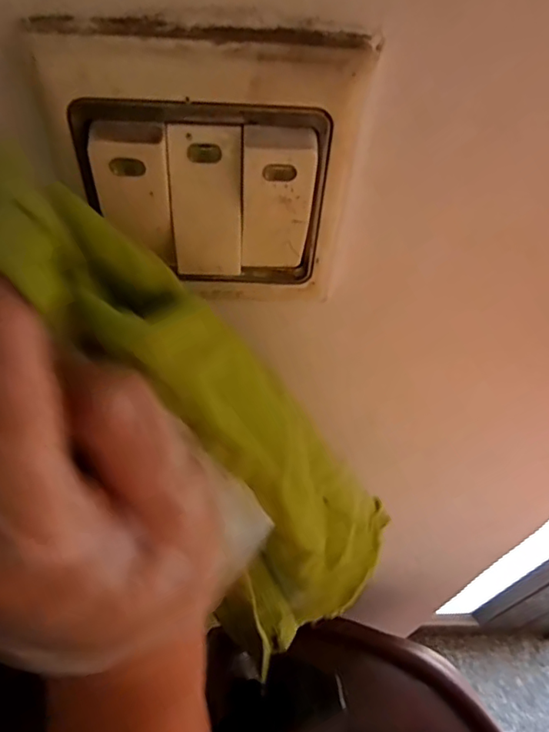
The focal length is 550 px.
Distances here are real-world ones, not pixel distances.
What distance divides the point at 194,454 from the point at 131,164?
78 mm

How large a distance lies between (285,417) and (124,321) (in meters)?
0.07

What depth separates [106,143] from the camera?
0.456ft

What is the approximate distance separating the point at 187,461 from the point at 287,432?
0.06 meters

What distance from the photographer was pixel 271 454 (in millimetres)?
180

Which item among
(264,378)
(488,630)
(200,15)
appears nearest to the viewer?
(200,15)

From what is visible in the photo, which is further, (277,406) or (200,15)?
(277,406)

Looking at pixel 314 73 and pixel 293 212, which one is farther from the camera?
pixel 293 212

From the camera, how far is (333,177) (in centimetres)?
15.4

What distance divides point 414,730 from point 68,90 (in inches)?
20.36

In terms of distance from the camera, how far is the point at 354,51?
0.430 feet

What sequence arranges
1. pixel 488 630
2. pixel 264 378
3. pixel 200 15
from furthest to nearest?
1. pixel 488 630
2. pixel 264 378
3. pixel 200 15

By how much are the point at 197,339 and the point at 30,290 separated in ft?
0.18

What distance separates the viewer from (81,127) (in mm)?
140

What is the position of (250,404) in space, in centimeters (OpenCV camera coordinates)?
(-0.8, 1.2, 17.1)

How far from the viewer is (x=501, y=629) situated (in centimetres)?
124.4

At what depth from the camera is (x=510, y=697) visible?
116.7cm

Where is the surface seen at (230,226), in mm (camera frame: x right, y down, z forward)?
(-13, -41, 160)

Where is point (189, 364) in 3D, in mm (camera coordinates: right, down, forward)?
(-23, 0, 150)

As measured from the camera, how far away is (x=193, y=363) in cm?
15.2

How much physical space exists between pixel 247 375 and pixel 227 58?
3.38 inches

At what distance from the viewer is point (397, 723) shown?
0.45 m

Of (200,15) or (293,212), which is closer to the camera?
(200,15)
